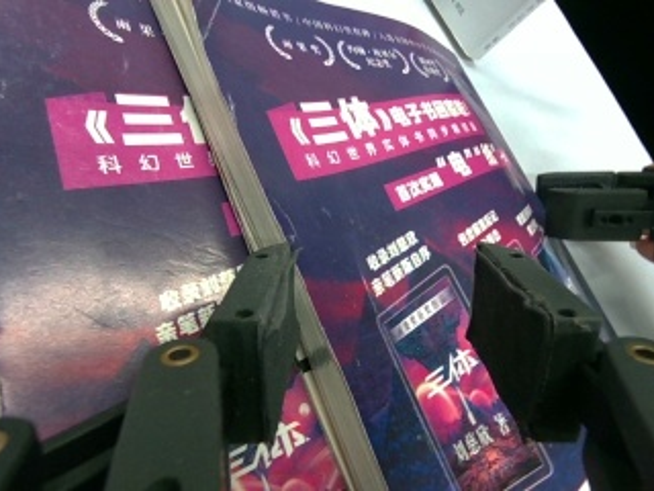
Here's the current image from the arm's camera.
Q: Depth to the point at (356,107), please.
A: ~15.8 cm
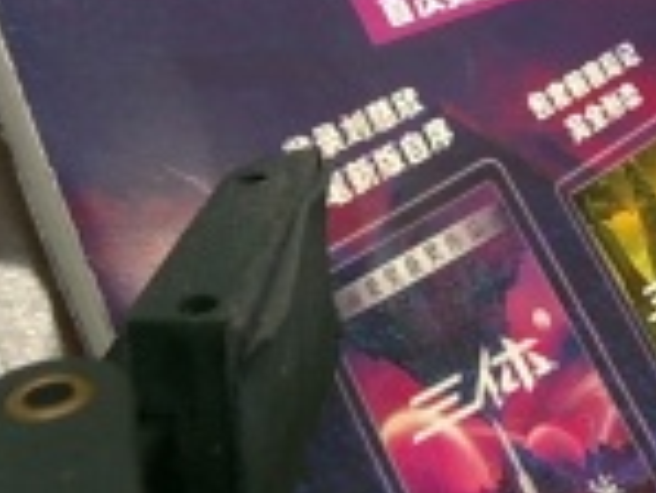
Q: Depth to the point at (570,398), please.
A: ~12.9 cm
